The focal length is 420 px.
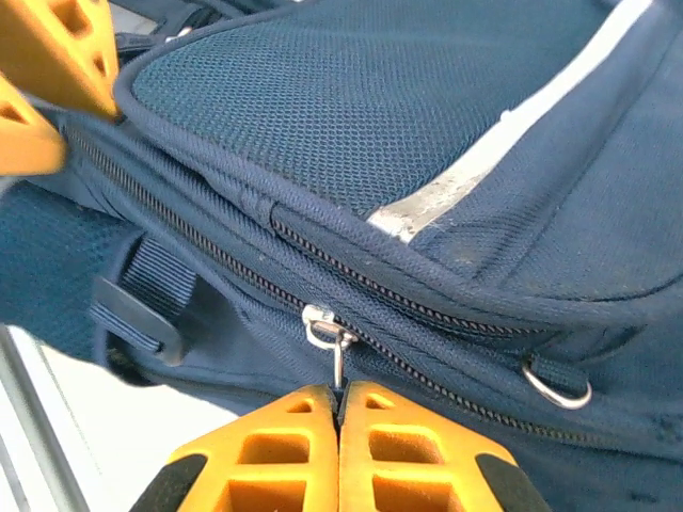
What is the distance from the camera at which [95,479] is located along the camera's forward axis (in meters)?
0.218

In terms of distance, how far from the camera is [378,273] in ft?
0.299

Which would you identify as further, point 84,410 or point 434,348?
point 84,410

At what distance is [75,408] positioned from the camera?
0.762 ft

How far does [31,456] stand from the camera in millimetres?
226

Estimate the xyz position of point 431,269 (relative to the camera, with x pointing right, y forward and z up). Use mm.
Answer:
(19, 89, -3)

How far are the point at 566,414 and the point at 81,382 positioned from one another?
24.8cm

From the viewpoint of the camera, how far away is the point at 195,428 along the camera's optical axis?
22.1cm

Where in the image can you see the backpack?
[352, 107]

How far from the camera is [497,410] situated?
0.324 ft

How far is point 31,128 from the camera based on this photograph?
0.108 meters

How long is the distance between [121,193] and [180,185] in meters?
0.021

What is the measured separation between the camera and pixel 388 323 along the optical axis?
0.095 metres

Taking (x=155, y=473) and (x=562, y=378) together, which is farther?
(x=155, y=473)

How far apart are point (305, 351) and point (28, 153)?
9.0 centimetres

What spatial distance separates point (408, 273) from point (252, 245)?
3.8cm

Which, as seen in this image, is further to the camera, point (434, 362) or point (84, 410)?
point (84, 410)

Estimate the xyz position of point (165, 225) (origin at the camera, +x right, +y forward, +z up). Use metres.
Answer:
(-0.048, 0.113, 0.008)
